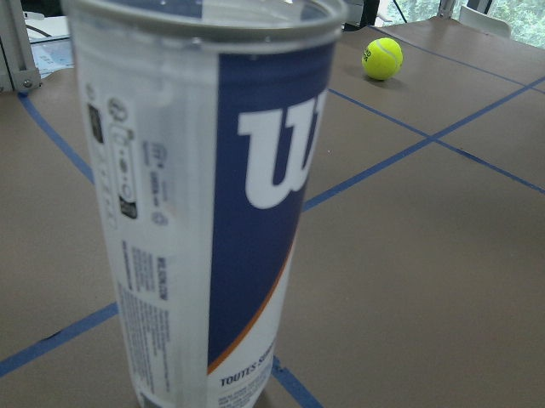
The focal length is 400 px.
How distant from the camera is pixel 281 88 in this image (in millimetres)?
91

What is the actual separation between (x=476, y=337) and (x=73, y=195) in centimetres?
35.2

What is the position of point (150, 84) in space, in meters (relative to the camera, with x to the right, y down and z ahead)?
(-0.027, -0.027, 0.087)

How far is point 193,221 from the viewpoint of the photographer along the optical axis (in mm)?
108

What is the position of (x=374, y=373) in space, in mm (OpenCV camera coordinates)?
(66, 109, 255)

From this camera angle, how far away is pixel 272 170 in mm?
104

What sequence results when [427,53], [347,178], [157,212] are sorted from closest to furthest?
[157,212] → [347,178] → [427,53]

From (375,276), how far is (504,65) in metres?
0.79

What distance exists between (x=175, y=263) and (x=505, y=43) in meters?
1.21

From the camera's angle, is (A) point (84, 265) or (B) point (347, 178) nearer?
(A) point (84, 265)

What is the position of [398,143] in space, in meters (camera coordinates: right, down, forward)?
(0.165, -0.082, 0.517)

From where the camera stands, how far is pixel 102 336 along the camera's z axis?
9.96 inches

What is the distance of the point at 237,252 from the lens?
0.12 metres

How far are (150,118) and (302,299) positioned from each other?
22.9 cm

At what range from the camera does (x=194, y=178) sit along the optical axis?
0.10 metres

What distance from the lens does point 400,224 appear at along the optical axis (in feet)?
1.25

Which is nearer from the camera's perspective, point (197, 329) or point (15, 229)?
point (197, 329)

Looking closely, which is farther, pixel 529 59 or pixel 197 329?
pixel 529 59

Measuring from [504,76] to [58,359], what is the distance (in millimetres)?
908

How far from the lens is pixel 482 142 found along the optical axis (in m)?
0.55

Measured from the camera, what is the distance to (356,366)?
25.7 cm

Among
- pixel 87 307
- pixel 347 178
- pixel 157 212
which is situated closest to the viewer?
pixel 157 212

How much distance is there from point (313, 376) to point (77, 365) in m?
0.14
